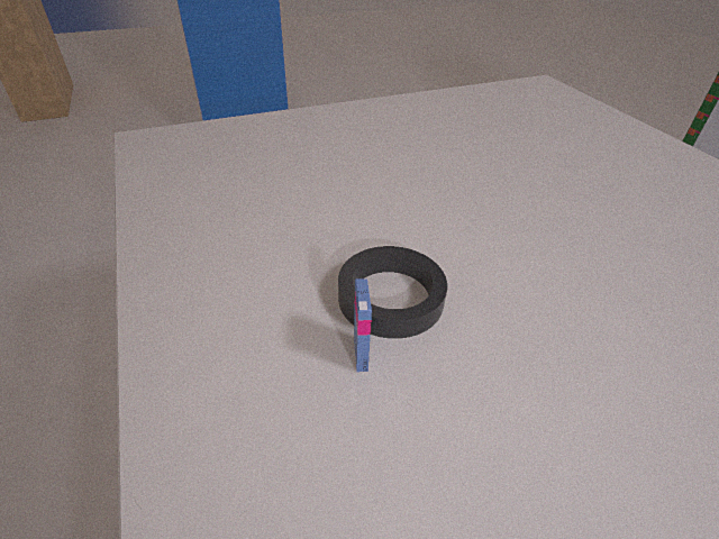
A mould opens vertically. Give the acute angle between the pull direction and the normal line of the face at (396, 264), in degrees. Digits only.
90
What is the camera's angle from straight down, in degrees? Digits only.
49
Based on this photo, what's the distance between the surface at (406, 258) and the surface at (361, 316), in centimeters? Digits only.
14.0
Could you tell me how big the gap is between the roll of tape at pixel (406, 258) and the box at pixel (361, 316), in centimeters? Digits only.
0.8
